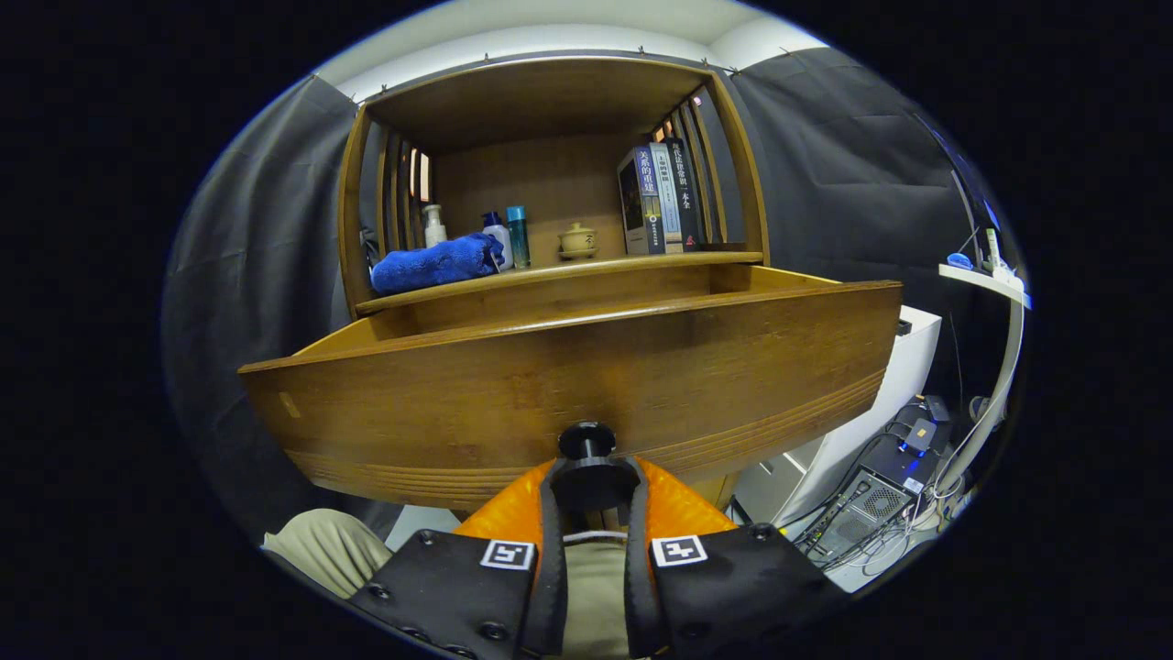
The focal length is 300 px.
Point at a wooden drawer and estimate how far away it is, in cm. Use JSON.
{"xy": [718, 356], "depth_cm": 13.9}
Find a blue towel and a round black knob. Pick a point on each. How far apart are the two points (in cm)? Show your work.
Blue towel: at (458, 259), depth ≈ 31.0 cm
Round black knob: at (588, 438), depth ≈ 13.9 cm
Difference across the image ≈ 22.5 cm
Depth difference = 31.0 − 13.9 = 17.1 cm
Straight-line distance = √(difference across the image² + depth difference²) = √(22.5² + 17.1²) = 28.3 cm
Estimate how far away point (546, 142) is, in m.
0.521
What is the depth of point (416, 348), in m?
0.118
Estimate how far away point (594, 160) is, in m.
0.551
